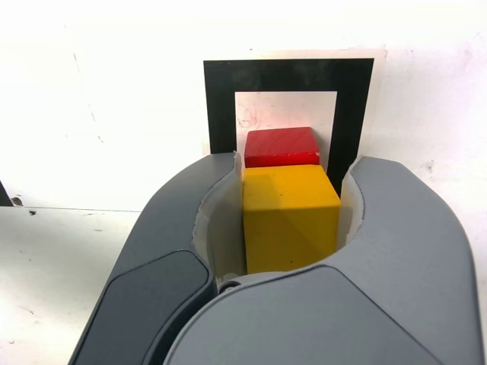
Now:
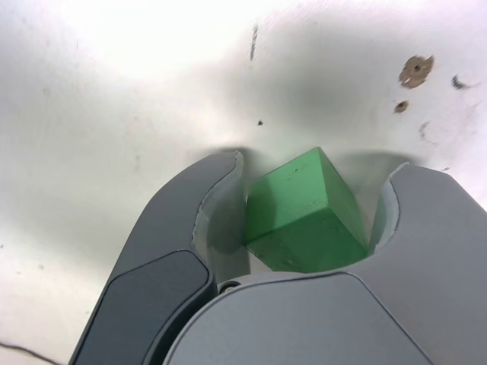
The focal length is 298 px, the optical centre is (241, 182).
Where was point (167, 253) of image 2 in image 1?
on the gripper
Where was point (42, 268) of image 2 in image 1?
out of view
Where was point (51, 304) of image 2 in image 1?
out of view
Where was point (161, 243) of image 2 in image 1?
on the gripper
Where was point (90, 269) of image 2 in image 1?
out of view
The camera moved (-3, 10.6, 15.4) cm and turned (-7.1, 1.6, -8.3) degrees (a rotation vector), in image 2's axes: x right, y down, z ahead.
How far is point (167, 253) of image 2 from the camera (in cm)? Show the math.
In image 1: it moves with the camera, so can't triangulate
Depth ≈ 7.6 cm
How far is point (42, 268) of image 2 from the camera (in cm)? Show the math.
In image 1: out of view, so can't triangulate
Depth ≈ 23.6 cm
